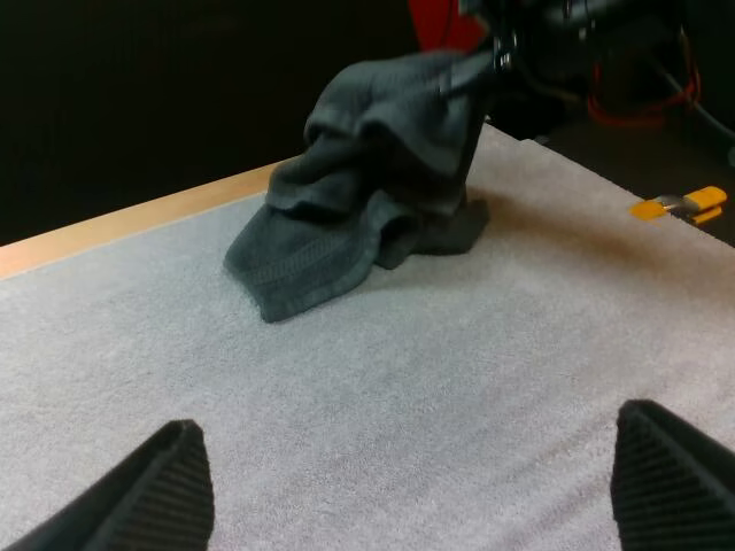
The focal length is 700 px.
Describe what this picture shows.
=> A dark grey-green cloth is bunched up and partly lifted by a dark robotic arm above a pale grey covered table, with dark gripper fingers at the bottom corners and an orange-handled object at the right edge.
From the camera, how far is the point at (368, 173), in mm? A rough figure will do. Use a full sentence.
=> The depth of the point at (368, 173) is 704mm.
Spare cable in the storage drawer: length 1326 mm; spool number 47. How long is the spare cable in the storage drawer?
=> The spare cable is 1326 mm long.
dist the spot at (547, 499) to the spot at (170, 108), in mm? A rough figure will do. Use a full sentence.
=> The Euclidean distance from the spot at (547, 499) to the spot at (170, 108) measures 781mm.
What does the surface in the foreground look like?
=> It is a pale grey, fuzzy-textured covering with a light wooden edge showing along one side.
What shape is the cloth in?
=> Crumpled, with uneven folds
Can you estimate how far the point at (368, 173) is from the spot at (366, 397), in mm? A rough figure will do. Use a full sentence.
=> A straight line from the spot at (366, 397) to the point at (368, 173) would be 246mm long.
